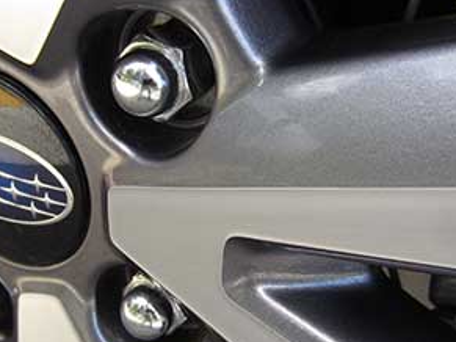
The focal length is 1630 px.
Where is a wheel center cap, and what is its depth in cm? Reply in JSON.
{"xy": [3, 167], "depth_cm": 44.5}
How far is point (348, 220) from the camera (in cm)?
38.6
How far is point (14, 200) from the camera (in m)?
0.448
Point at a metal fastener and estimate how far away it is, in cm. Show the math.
Location: (149, 309)
Endpoints: (127, 286), (170, 333)
Span in the image = sqrt((170 - 127)**2 + (333 - 286)**2) = 64 px
Physical span ~ 1.7 cm
Depth = focal length * physical span / span in the image = 1630 * 1.7 / 64 = 43.3 cm
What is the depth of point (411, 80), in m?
0.376
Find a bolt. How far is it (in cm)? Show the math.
Location: (151, 79)
Endpoints: (132, 41), (170, 118)
Span in the image = sqrt((170 - 132)**2 + (118 - 41)**2) = 86 px
Physical span ~ 2.2 cm
Depth = focal length * physical span / span in the image = 1630 * 2.2 / 86 = 41.7 cm
